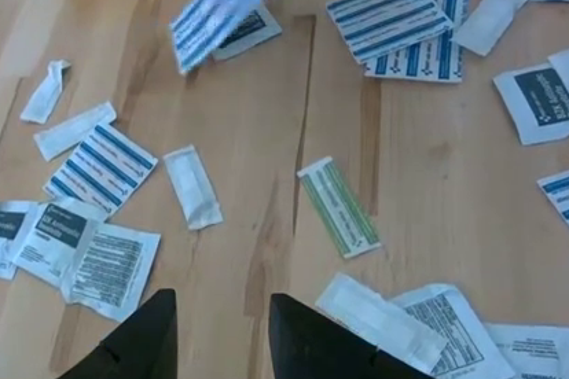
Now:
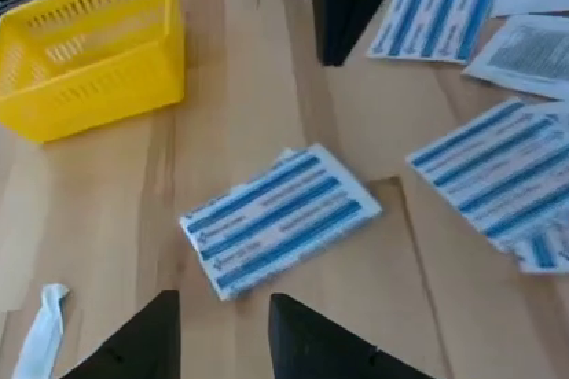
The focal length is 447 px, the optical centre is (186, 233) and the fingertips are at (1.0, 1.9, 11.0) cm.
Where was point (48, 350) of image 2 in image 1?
[49, 101]
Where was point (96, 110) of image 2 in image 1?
out of view
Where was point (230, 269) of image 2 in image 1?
[190, 53]
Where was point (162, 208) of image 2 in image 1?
[150, 16]
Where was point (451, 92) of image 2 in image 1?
out of view
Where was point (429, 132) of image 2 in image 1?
out of view
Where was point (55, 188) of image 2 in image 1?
out of view
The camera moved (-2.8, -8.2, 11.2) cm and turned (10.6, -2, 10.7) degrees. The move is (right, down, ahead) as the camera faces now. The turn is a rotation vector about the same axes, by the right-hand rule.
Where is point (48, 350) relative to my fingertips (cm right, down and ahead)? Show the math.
In image 1: (49, 101)
Lens distortion: small
Without the rotation = (49, 101) rotated by (-10.6, 2, -10.7) degrees = (56, 212)
Shift in y = 212 − 350 = -138 px
Pixels from centre = 212 − 233 = -21 px
Depth = (focal length × move down − pixels from centre × move ahead) ÷ shift = (447 × (-8.2) − (-21) × 11.2) ÷ (-138) = (-3665.4 − (-235.2)) ÷ (-138) = -3430.2 ÷ (-138) = 24.9 cm
Right of the camera = (x − centre x) × depth ÷ focal length = (48 − 186) × 24.9 ÷ 447 = -7.7 cm
Down from the camera = (y − centre y) × depth ÷ focal length = (350 − 233) × 24.9 ÷ 447 = 6.5 cm
From the fingertips = (right, down, depth) − fingertips = (-7.7, 6.5, 24.9) − (1.0, 1.9, 11.0) = (-8.7, 4.6, 13.9) cm
If I closed now, would that point be between the fingertips? no
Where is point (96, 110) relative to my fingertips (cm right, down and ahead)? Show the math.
In image 1: out of view, so can't triangulate
Estimated depth ≈ 30.8 cm
Right of the camera = (x − centre x) × depth ÷ focal length = (96 − 186) × 30.8 ÷ 447 = -6.2 cm
Down from the camera = (y − centre y) × depth ÷ focal length = (110 − 233) × 30.8 ÷ 447 = -8.5 cm
From the fingertips = (right, down, depth) − fingertips = (-6.2, -8.5, 30.8) − (1.0, 1.9, 11.0) = (-7.2, -10.4, 19.8) cm
If I closed now, would that point be between the fingertips? no
